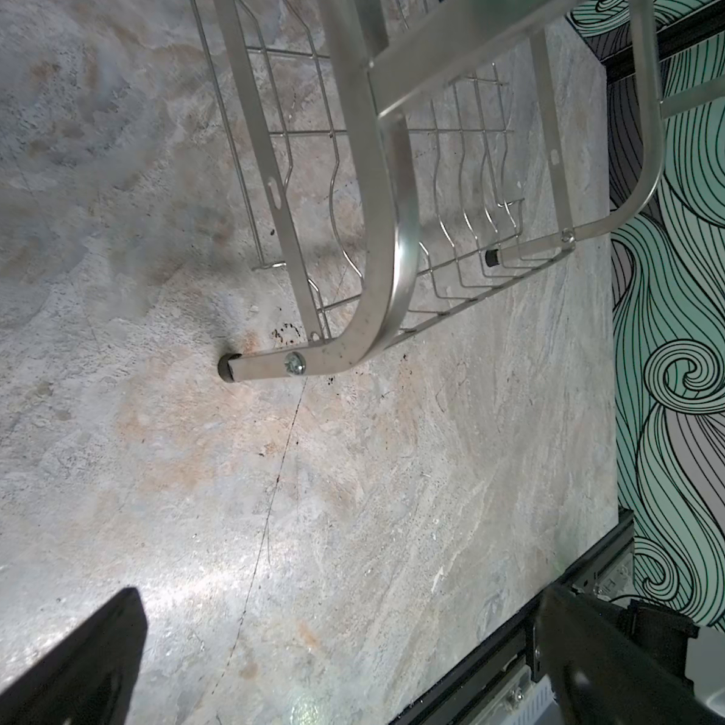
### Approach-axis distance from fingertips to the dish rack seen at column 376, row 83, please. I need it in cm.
6.1 centimeters.

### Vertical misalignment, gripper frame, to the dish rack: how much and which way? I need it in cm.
Up by 10.2 centimeters.

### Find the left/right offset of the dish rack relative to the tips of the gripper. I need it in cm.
Right by 1.0 centimeters.

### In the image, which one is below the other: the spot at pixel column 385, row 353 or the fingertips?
The fingertips.

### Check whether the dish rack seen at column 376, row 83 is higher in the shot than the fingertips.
Yes.

